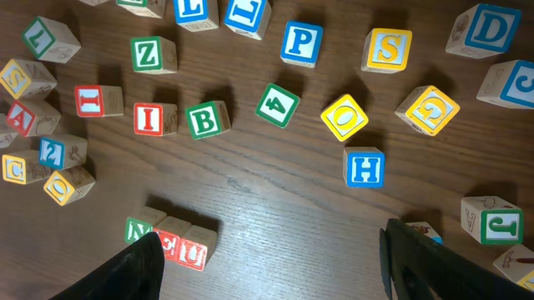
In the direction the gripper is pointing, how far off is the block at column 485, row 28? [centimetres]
14.5 centimetres

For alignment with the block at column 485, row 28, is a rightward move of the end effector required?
yes

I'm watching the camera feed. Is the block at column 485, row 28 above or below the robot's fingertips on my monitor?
above

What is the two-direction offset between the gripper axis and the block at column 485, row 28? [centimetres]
right by 16.1 centimetres / up by 7.0 centimetres

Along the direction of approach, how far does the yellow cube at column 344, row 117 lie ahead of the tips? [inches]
5.7 inches

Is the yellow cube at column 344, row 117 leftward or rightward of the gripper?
right

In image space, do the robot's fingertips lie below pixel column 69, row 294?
no

